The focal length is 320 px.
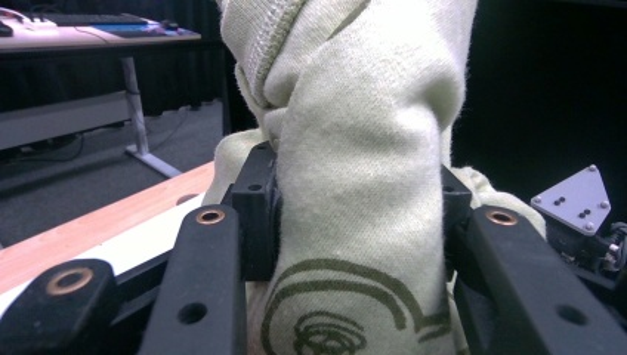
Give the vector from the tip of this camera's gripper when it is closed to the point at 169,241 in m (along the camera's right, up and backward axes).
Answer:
(-0.209, -0.084, -0.331)

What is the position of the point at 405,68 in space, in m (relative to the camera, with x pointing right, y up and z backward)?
(0.021, 0.024, -0.071)

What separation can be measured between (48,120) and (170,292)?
1.800 m

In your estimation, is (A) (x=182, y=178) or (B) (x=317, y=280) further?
(A) (x=182, y=178)

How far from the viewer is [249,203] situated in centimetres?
7.8

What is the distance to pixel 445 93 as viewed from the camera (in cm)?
7.8

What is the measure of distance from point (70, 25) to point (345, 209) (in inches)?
57.60

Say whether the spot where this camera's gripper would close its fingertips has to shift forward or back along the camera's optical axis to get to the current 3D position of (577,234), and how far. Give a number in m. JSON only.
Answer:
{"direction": "forward", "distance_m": 0.168}

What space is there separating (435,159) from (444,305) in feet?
0.117

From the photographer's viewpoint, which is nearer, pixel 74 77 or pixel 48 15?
pixel 48 15

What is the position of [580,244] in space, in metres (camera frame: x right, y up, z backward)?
(0.239, -0.060, -0.282)

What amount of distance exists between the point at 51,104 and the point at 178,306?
1.820 m

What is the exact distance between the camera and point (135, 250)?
0.421 meters

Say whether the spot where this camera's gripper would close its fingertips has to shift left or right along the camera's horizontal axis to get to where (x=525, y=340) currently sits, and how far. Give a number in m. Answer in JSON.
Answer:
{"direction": "right", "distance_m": 0.024}

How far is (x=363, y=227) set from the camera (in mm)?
72

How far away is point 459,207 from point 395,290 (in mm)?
29

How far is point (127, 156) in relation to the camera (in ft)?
5.721

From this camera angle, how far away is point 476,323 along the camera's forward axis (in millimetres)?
69

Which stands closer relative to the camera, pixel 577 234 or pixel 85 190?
pixel 577 234

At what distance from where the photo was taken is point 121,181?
152.3 centimetres

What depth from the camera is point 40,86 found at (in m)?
1.444

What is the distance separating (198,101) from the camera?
2383mm

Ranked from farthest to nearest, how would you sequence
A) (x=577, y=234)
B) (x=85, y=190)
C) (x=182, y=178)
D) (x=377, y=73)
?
(x=85, y=190) → (x=182, y=178) → (x=577, y=234) → (x=377, y=73)

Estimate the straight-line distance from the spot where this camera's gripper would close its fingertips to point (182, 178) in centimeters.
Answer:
53.9

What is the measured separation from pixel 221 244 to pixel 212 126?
2.275m

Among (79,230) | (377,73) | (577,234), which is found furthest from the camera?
(79,230)

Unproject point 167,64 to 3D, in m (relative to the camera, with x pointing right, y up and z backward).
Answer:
(-0.925, 0.723, -2.045)
